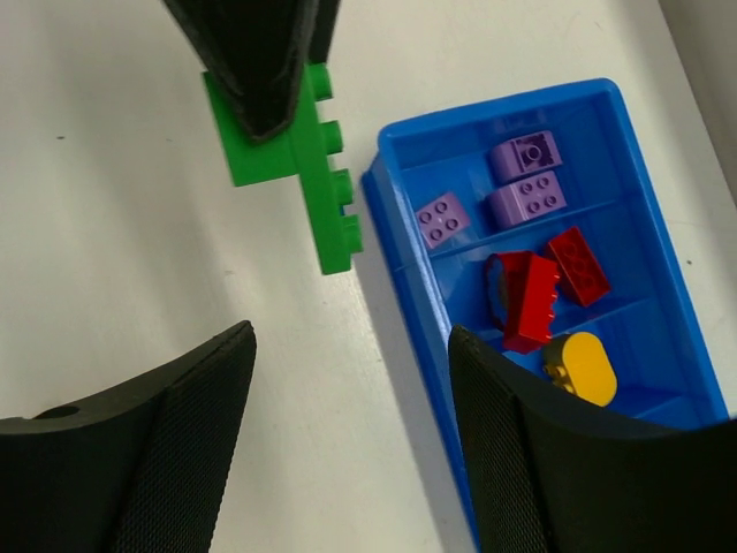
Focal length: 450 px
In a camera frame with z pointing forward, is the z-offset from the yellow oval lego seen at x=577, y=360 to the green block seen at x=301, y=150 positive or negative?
Negative
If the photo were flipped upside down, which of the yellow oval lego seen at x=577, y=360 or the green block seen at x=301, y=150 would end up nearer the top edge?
The yellow oval lego
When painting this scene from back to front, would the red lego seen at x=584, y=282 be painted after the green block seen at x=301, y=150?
No
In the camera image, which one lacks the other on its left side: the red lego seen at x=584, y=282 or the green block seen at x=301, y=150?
The green block
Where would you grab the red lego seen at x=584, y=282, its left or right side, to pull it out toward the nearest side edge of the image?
Right
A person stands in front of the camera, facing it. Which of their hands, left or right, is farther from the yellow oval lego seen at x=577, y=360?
Right
